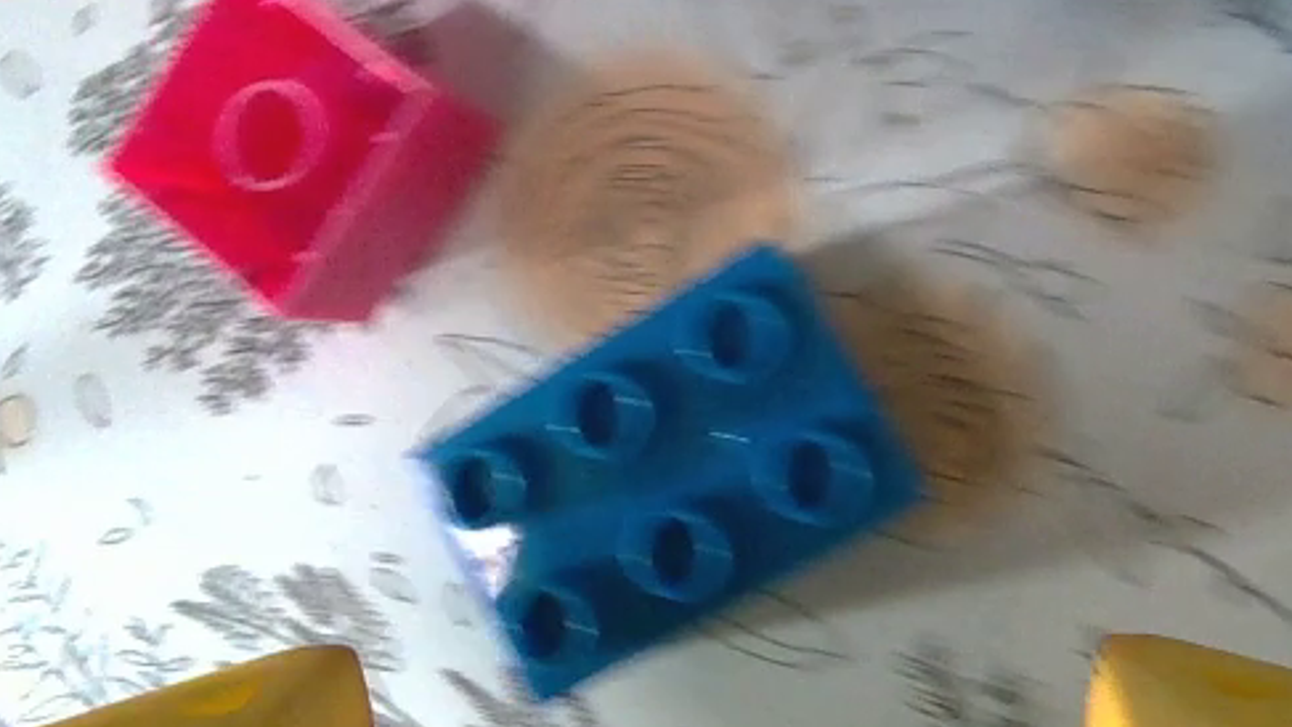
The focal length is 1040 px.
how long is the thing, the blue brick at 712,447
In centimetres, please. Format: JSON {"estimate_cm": 5.0}
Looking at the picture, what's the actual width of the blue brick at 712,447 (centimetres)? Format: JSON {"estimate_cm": 3.0}
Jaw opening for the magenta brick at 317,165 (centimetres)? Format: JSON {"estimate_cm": 3.6}
